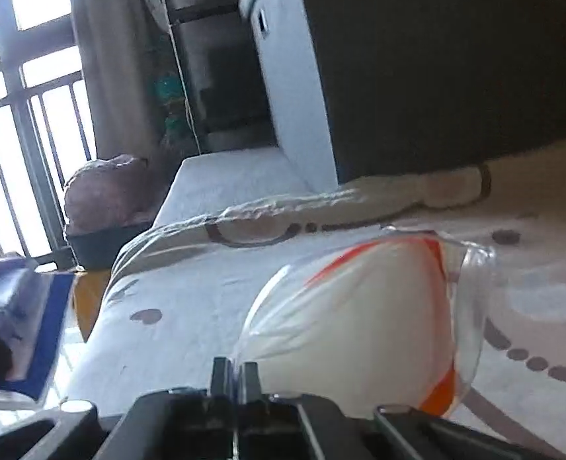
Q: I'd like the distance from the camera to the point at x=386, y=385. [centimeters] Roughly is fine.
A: Approximately 12 centimeters.
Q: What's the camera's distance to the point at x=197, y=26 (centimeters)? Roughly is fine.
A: About 116 centimeters.
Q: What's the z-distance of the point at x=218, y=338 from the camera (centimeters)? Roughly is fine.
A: Looks like 31 centimeters.
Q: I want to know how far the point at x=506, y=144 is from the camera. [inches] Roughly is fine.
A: Its depth is about 21 inches.
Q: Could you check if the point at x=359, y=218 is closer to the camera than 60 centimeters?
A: yes
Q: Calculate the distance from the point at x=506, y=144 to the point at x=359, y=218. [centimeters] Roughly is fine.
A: Roughly 21 centimeters.
